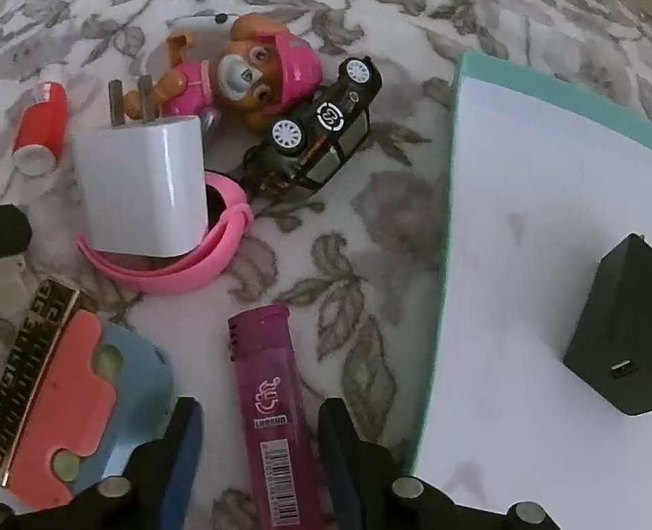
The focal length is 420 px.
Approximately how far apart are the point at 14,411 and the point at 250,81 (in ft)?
0.46

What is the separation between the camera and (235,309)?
0.14 metres

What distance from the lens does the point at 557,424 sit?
12.2 centimetres

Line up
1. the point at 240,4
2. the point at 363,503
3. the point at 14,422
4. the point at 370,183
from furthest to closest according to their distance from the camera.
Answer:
the point at 240,4 > the point at 370,183 > the point at 14,422 > the point at 363,503

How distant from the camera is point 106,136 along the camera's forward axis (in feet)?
0.35

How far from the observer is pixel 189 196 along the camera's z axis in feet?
0.40

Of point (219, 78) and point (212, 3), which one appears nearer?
point (219, 78)

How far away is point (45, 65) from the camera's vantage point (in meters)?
0.20

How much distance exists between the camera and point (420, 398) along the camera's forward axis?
128 millimetres

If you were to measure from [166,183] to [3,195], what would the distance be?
0.12m

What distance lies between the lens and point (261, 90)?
14.1 centimetres

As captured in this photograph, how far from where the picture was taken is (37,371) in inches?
4.39

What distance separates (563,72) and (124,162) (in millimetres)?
232

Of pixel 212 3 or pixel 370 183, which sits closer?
pixel 370 183

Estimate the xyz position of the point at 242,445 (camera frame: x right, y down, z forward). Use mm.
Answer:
(-25, 57, 120)

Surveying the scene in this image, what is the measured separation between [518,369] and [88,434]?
0.461 feet

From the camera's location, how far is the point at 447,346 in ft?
0.44

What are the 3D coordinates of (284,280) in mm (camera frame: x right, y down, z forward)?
(-14, 5, 143)

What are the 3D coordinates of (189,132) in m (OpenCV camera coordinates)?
(-0.039, -0.040, 0.115)

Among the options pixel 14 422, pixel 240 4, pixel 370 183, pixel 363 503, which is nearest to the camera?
pixel 363 503

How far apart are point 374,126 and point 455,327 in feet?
0.29

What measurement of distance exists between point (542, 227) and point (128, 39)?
0.24 metres

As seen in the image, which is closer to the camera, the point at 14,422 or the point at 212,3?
the point at 14,422
